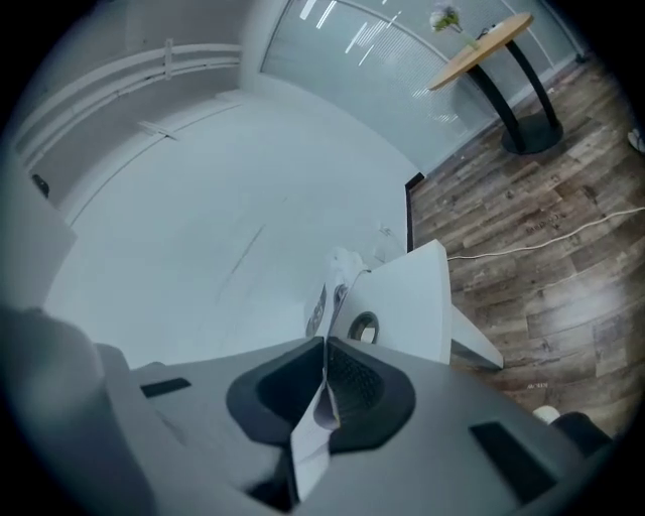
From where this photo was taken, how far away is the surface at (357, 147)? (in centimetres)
153.5

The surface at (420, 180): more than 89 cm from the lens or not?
yes

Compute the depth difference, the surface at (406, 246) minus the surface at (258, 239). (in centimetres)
51.7

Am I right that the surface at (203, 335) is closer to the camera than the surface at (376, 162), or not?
yes

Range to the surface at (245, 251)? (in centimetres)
63.2

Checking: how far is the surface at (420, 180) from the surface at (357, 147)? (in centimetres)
87.9

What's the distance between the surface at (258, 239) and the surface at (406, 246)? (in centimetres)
112.9

